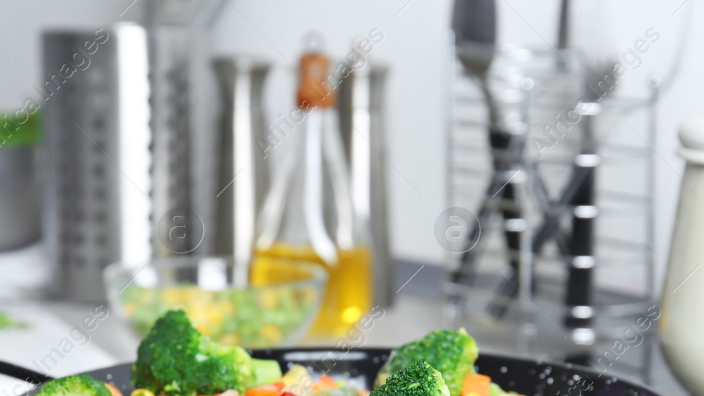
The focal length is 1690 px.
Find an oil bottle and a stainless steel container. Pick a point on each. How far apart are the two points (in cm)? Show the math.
Oil bottle: at (317, 204), depth ≈ 117.7 cm
Stainless steel container: at (96, 154), depth ≈ 120.0 cm
Offset across the image ≈ 16.1 cm
Depth offset = 120.0 - 117.7 = 2.3 cm
Distance = √(offset across the image² + depth offset²) = √(16.1² + 2.3²) = 16.3 cm
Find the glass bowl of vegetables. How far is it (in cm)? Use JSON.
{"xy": [222, 296], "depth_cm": 107.1}
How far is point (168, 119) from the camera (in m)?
1.21
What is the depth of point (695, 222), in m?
0.91
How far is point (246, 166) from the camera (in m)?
1.26
